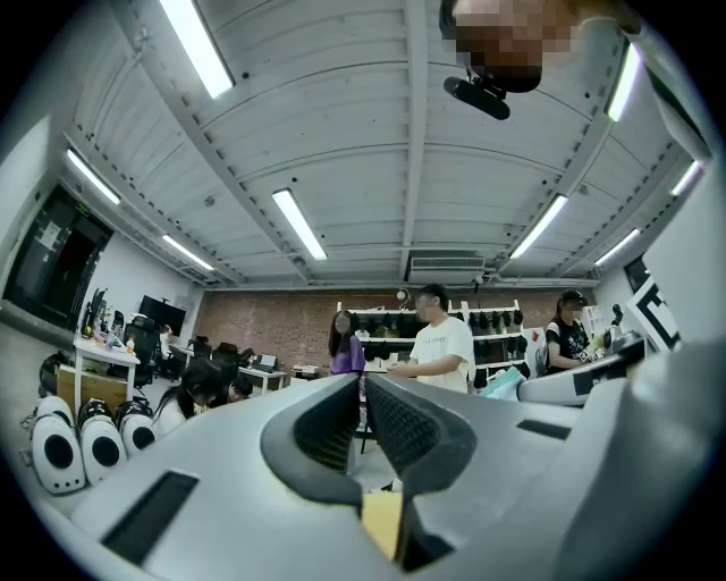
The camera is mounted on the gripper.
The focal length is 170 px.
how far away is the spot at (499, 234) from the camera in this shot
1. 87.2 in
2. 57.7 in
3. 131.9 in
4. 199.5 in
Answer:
1
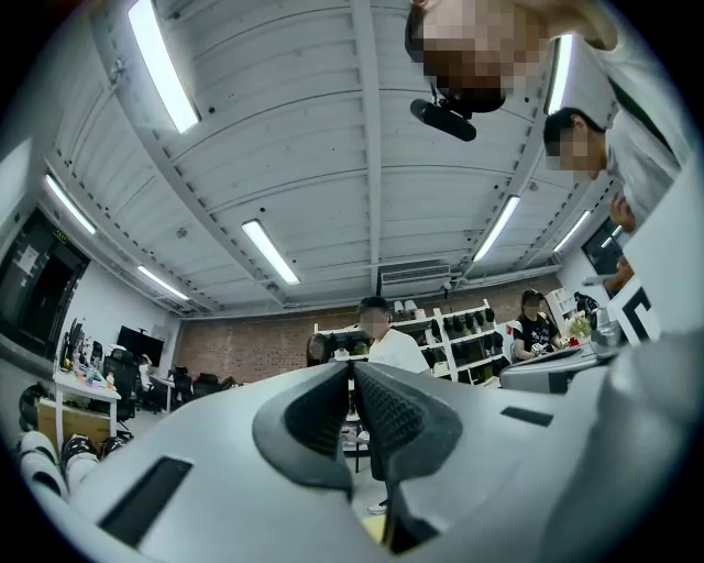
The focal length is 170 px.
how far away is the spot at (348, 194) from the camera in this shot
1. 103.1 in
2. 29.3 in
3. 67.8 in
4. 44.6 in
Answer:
3
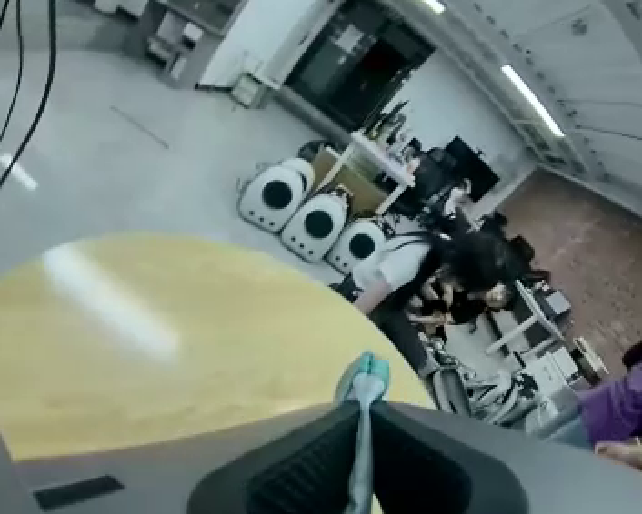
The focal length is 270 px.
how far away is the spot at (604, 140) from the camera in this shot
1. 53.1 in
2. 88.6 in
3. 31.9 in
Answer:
2
